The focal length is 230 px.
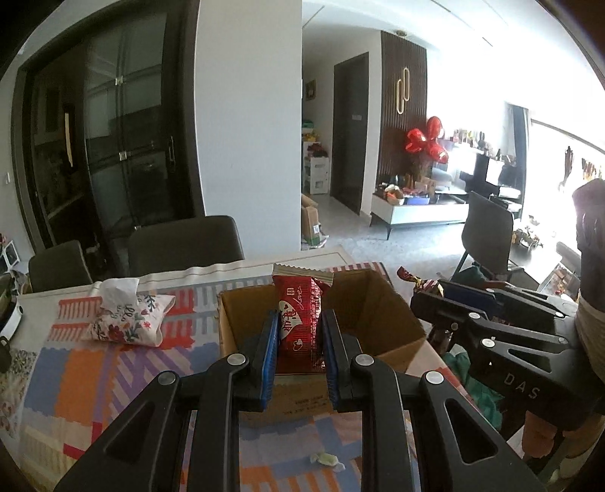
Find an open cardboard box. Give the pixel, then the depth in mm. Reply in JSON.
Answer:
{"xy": [374, 303], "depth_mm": 346}

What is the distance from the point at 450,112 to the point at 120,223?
3.602 meters

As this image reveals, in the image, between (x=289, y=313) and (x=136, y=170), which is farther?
(x=136, y=170)

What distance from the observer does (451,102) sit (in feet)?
6.485

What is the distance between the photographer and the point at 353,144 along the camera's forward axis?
8.950ft

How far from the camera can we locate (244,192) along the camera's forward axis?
4.226ft

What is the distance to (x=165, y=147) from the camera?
1075mm

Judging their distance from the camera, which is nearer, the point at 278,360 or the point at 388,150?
the point at 278,360

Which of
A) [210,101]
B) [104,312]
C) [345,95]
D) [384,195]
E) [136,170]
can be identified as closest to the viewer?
[104,312]

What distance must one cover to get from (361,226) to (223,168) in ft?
5.932

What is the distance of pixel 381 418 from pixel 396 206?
7.496ft

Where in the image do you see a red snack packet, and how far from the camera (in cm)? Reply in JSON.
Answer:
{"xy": [301, 322], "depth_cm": 10.8}

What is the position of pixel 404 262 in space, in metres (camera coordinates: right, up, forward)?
(0.941, -0.044, 1.948)

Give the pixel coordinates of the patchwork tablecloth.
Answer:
(76, 386)

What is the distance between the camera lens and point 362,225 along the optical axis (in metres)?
2.601

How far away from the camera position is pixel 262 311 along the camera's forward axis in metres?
0.326

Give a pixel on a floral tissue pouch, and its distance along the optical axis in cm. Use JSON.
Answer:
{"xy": [129, 322], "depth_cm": 34.6}

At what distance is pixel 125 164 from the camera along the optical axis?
1037 mm

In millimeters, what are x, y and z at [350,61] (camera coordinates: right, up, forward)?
(655, 2510, 2135)

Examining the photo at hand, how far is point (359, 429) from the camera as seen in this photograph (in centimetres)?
25.9

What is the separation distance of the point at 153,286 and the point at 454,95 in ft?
11.505
